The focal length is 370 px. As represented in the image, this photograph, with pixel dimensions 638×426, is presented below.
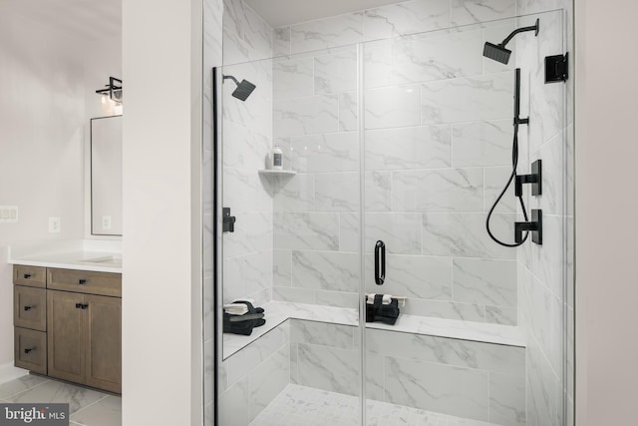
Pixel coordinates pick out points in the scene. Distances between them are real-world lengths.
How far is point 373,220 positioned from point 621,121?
865mm

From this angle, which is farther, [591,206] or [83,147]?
[83,147]

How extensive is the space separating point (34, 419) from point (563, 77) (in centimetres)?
316

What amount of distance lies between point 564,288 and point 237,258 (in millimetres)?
1316

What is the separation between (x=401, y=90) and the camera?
1.50 meters

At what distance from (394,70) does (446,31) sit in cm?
24

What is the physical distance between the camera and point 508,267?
143cm

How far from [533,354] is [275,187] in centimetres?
123

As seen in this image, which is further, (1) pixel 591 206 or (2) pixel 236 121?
(2) pixel 236 121

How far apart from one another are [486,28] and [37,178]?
10.6 feet

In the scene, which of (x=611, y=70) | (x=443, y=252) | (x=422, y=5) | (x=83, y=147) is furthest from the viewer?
(x=83, y=147)

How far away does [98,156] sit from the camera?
318 cm

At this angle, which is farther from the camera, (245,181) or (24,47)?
(24,47)

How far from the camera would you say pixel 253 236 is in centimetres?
173

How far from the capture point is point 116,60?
10.3 ft

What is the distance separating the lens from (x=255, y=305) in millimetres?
1730

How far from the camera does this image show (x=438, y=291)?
5.01 ft

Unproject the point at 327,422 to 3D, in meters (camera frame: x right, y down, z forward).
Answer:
(0.04, 0.89, 1.57)

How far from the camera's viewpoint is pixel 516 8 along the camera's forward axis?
2.31 meters

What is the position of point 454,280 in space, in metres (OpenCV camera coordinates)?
(0.55, 0.28, 1.50)

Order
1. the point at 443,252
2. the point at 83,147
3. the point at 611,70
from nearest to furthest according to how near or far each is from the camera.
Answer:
the point at 611,70
the point at 443,252
the point at 83,147

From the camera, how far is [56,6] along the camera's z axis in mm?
2732

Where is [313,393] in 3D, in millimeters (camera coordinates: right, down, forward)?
(-24, 782, 1600)
